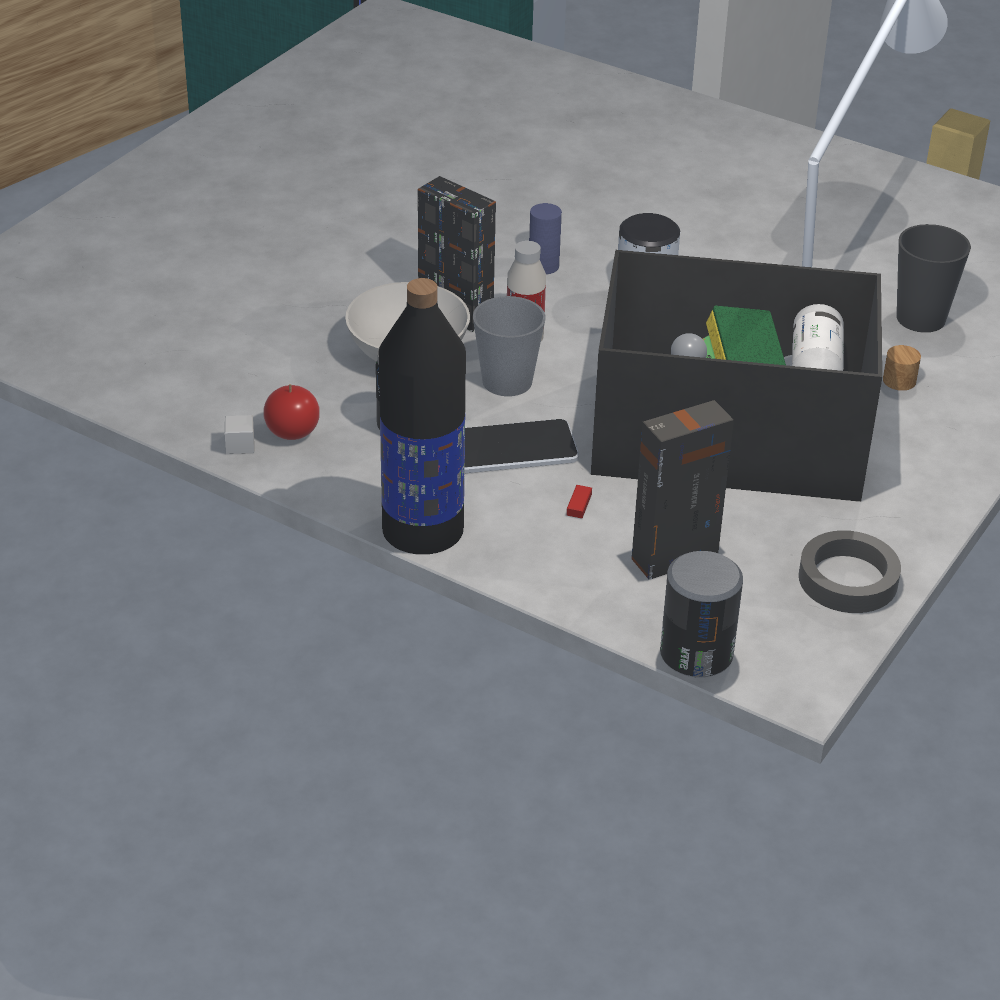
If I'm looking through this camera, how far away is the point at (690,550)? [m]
Somewhere near 2.18 m.
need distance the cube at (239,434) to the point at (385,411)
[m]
It's about 0.27 m.
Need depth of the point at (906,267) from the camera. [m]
2.49 m or so.
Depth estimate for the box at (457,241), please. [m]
Around 2.45 m.
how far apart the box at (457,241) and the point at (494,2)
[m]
Around 1.35 m, point to point.
